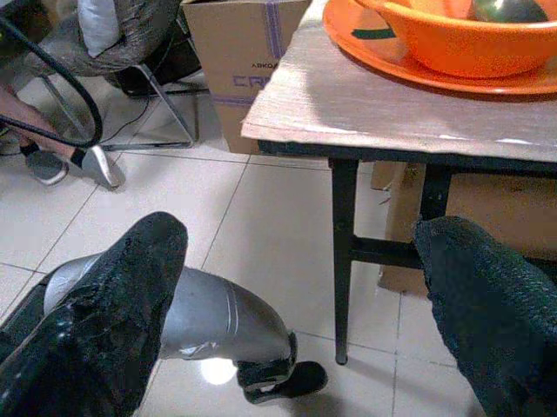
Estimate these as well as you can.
- Does point (110, 333) or the cardboard box @ (248, 48) sit farther from the camera?
= cardboard box @ (248, 48)
- For the log: distance between the cardboard box @ (248, 48) and point (460, 274)? (Unit: inches) Number only.
= 37.7
- How far is point (460, 274) from where the picture was taken? (Unit: inches) Number only.
= 3.1
- Give the depth of point (493, 136) relative to the camera. (Unit: inches) Number only.
= 8.1
- how far away is point (320, 359) from the camera in this shot
(Unit: inches) Number only.
= 30.1
- Which one is more in the foreground, point (136, 385) or point (239, 379)?
= point (136, 385)
